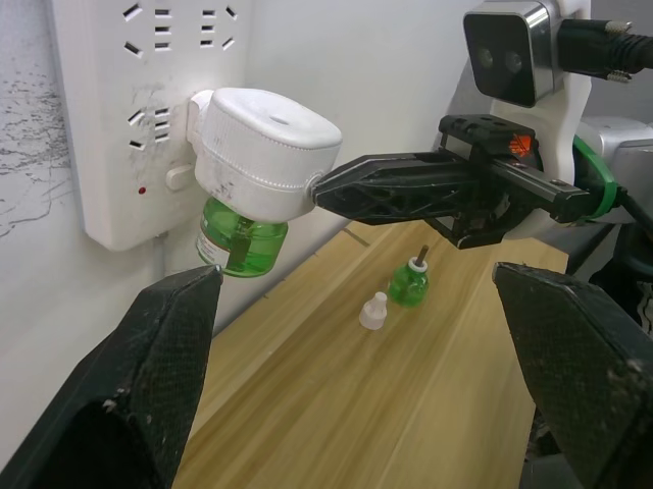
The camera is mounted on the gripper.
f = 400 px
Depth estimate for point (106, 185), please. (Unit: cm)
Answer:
17.8 cm
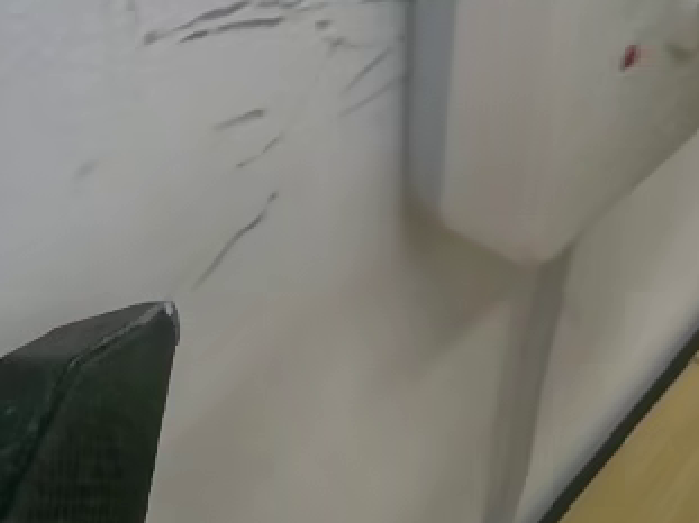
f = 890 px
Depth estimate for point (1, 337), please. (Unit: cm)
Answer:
10.8 cm
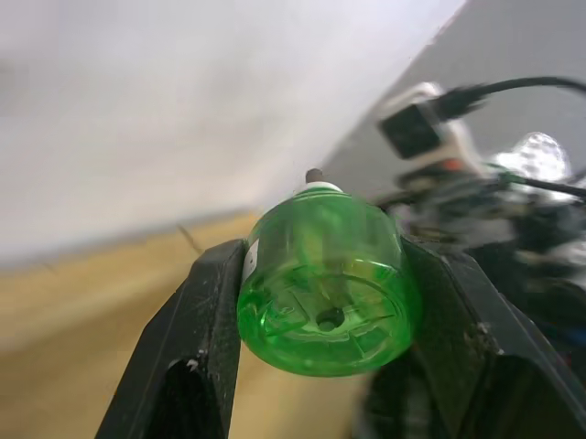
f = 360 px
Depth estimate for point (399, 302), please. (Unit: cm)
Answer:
7.7 cm
